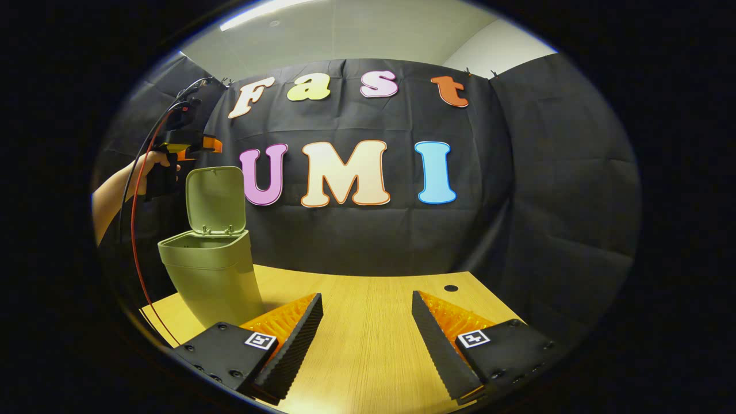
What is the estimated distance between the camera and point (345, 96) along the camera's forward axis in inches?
28.61

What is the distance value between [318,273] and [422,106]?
101.0 centimetres

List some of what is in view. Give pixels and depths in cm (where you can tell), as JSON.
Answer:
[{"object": "olive plastic bin", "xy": [211, 270]}, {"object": "wooden desktop", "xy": [368, 322], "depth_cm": 44.0}]

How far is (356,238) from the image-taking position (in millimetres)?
746

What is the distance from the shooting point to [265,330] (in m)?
0.079

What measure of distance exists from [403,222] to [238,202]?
0.600 meters

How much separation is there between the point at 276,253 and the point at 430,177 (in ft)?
2.588

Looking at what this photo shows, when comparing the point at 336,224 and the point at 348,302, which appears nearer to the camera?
the point at 348,302

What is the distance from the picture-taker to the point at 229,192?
0.401m

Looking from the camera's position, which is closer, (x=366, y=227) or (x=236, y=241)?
(x=236, y=241)

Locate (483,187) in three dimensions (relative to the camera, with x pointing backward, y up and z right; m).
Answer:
(-0.712, 0.129, 0.524)

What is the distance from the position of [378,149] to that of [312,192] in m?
0.345

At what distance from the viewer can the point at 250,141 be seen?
73.2cm

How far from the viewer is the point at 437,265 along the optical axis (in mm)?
741

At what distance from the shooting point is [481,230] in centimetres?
73.4

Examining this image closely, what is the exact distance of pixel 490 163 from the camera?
0.710m

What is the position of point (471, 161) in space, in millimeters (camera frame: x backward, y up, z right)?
(-711, 262, 471)

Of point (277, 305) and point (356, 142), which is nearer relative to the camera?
point (277, 305)
